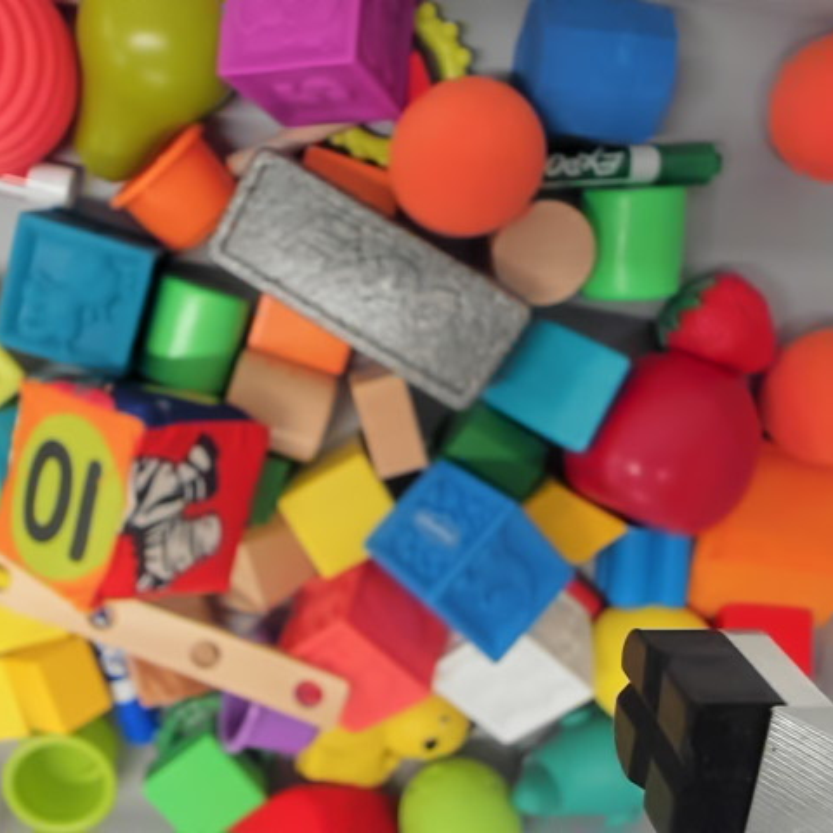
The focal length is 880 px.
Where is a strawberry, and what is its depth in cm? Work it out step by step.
Pixel: (719, 316)
Opposite edges: (669, 300), (774, 335)
Span in the image = sqrt((774 - 669)**2 + (335 - 300)**2) = 111 px
True span ~ 4.6 cm
Distance from the camera = focal length * true span / span in the image = 880 * 4.6 / 111 = 36.5 cm
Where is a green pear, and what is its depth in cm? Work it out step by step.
Pixel: (143, 70)
Opposite edges: (82, 90), (231, 90)
Span in the image = 231 - 82 = 149 px
True span ~ 5.9 cm
Distance from the camera = focal length * true span / span in the image = 880 * 5.9 / 149 = 34.8 cm
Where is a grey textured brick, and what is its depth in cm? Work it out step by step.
Pixel: (368, 276)
Opposite edges: (232, 198), (502, 363)
Span in the image = sqrt((502 - 232)**2 + (363 - 198)**2) = 316 px
True span ~ 12.7 cm
Distance from the camera = focal length * true span / span in the image = 880 * 12.7 / 316 = 35.4 cm
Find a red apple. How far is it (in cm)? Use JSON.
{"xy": [662, 443], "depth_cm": 36.1}
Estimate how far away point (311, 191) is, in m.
0.350
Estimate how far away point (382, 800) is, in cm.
46.0
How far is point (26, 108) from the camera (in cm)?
33.4
